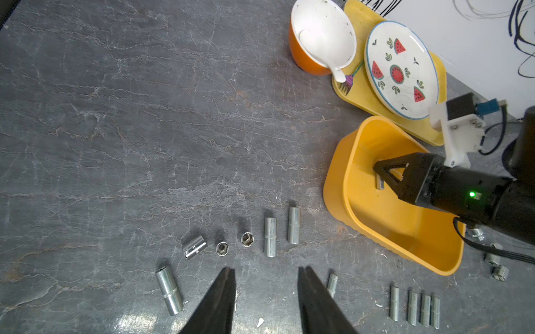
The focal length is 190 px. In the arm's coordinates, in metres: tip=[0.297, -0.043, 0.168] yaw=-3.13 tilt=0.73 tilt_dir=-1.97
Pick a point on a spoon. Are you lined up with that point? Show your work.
Spoon: pixel (311, 41)
Where the gripper would land if lowered straight down: (223, 233)
Offset right in the picture ≈ 0.136 m
Offset up in the picture ≈ 0.300 m
Picture right, in the arm's axes = (cos(yaw), sin(yaw)) = (cos(-3.13), sin(-3.13)) = (-1.000, -0.012)
Picture up, in the arm's axes = (-sin(yaw), cos(yaw)) = (0.012, -1.000)
Move = offset right × picture right + offset up × picture up = 0.136 × (-1.000, -0.012) + 0.300 × (0.012, -1.000) = (-0.132, -0.302) m
Target = tip + move = (0.297, -0.043) + (-0.132, -0.302) = (0.165, -0.345) m
Length of the move = √((-0.132)² + (-0.302)²) = 0.330 m
Lined up (within 0.02 m)? 0.330 ≥ 0.02, so no
